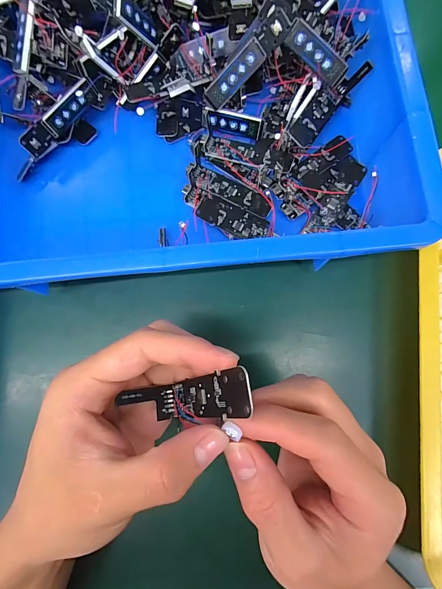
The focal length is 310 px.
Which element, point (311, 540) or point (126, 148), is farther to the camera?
point (126, 148)

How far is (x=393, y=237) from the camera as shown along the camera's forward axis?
0.633 ft

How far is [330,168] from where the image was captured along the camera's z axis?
0.27 metres

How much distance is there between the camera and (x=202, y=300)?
0.861ft

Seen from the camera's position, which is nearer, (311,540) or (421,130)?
(311,540)

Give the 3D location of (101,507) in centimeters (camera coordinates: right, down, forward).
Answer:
(-4.6, 8.3, 12.0)

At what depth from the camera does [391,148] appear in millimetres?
225

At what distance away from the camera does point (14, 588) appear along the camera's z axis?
0.495 feet

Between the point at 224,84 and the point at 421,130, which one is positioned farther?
the point at 224,84

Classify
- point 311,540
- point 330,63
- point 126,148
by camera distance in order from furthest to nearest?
point 126,148
point 330,63
point 311,540

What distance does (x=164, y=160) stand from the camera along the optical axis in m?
0.28

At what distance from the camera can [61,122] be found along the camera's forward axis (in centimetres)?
26.3

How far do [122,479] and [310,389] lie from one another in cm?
9.0

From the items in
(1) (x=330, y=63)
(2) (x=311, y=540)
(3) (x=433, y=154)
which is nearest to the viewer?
(2) (x=311, y=540)

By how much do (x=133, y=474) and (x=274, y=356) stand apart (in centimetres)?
16.5

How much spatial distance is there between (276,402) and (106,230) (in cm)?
20.8

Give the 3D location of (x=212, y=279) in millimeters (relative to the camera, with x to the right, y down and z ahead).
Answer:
(-7, -12, 262)

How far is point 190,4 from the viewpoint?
0.26 m

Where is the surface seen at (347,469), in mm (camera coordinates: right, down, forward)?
(52, 72, 127)

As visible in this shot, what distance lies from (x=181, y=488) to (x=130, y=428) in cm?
6.4

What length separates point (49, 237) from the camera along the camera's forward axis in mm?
271

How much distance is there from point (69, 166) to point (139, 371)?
0.23 meters

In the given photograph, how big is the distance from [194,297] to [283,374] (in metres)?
0.10
